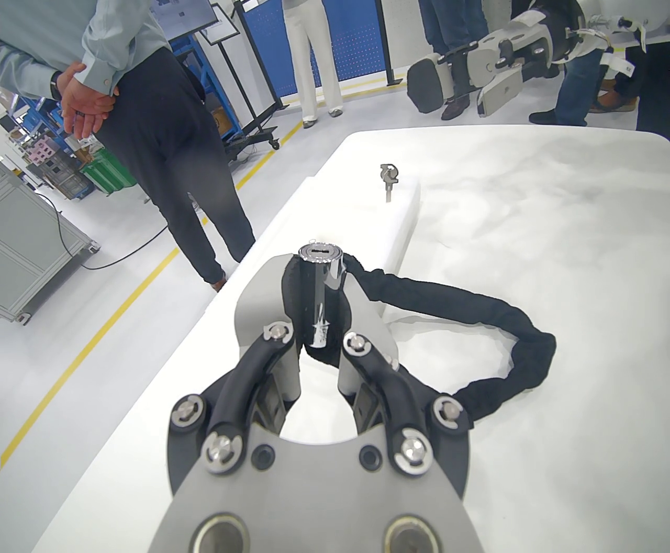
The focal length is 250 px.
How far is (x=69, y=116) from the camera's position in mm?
526

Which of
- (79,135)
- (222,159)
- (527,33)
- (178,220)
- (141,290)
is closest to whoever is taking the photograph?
(527,33)

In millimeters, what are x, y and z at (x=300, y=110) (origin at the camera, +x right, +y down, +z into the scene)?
(-254, -2139, 3066)

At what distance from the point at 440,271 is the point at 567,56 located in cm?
25.7

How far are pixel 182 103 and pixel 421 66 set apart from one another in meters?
0.703

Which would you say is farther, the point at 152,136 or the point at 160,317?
the point at 160,317

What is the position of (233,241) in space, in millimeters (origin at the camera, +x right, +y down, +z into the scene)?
(-355, -164, 1022)

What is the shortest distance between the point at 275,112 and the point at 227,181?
319.3cm

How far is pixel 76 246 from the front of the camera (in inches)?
91.13

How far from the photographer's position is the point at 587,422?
0.182 m

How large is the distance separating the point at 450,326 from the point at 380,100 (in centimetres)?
289.5

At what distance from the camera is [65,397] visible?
4.246ft

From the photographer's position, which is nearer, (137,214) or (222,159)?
(222,159)

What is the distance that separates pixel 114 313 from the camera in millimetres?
1625

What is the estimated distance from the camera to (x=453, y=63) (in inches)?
10.09

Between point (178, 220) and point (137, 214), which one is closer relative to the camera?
point (178, 220)

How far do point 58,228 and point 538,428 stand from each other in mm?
3348

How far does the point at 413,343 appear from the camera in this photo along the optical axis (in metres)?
0.265

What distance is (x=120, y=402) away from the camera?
45.33 inches

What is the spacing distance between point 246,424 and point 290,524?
2.5cm

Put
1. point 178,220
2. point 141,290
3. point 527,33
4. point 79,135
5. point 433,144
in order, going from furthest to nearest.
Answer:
1. point 141,290
2. point 178,220
3. point 79,135
4. point 433,144
5. point 527,33

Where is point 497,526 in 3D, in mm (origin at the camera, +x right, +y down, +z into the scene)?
(129, 178, 164)

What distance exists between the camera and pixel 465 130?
0.492 meters
